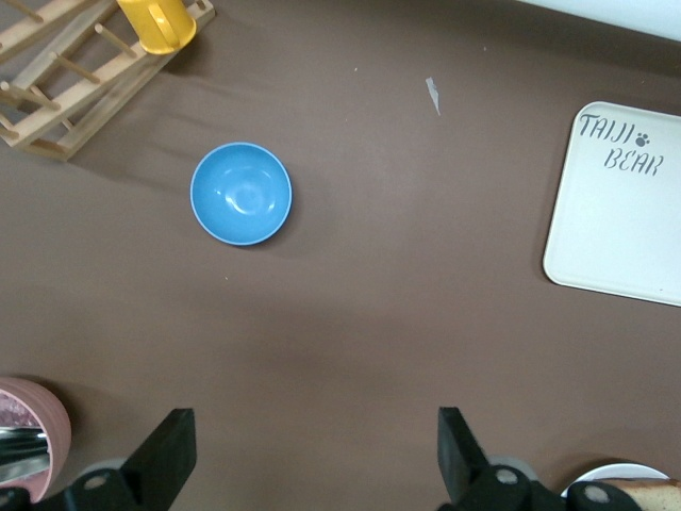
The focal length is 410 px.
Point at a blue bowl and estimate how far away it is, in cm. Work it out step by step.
Position in the image: (242, 194)
Endpoints: (190, 194), (292, 194)
Apparent span = 292 - 190 = 102 px
Physical span ≈ 13.4 cm
Distance = focal length × physical span / apparent span = 410 × 13.4 / 102 = 53.9 cm
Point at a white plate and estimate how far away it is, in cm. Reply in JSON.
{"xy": [620, 471], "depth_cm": 60.6}
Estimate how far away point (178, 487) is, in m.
0.133
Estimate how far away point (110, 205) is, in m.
0.597
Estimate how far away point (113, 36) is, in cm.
47.5
